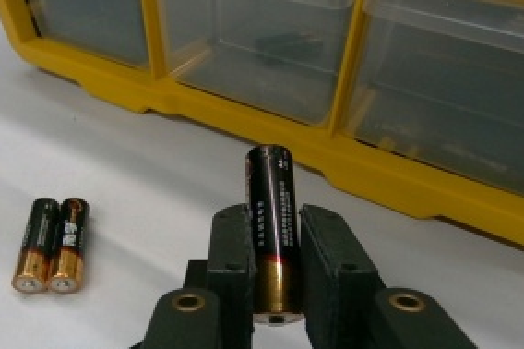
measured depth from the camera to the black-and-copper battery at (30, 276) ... 16.9 cm.
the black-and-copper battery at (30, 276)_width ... 1.3 cm.
